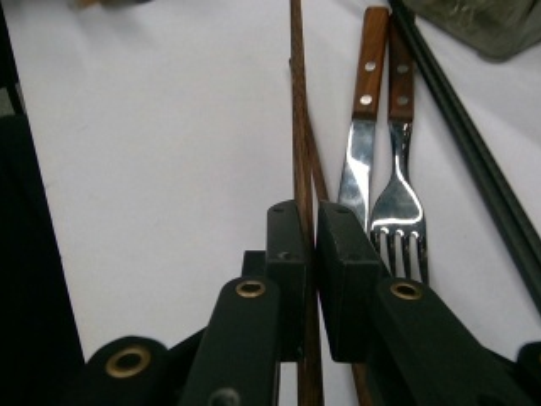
Q1. How much distance separates the camera from the surface at [289, 87]?
1. 227 mm
2. 115 mm
A1. 1. 227 mm

Q2. How much distance separates the camera from the surface at [460, 295]?
1. 254 mm
2. 144 mm
A2. 2. 144 mm

Q3. How much distance separates the camera from the surface at [289, 388]?
1. 247 mm
2. 125 mm
A3. 2. 125 mm

Q4. How much distance separates the camera from the surface at [80, 56]?
1. 573 mm
2. 279 mm
A4. 2. 279 mm

Q5. How much distance separates the camera from the surface at [409, 247]?
1. 1077 mm
2. 155 mm
3. 565 mm
4. 296 mm
A5. 2. 155 mm

Q6. How much distance separates the camera from the surface at [518, 261]?
1. 146 mm
2. 79 mm
A6. 1. 146 mm

Q7. So how far is the surface at [210, 222] from the surface at [409, 247]?
1. 92 mm
2. 426 mm
3. 197 mm
4. 42 mm
A7. 1. 92 mm

Q8. Quick one: depth of the surface at [210, 222]?
1. 38 mm
2. 178 mm
3. 82 mm
A8. 2. 178 mm

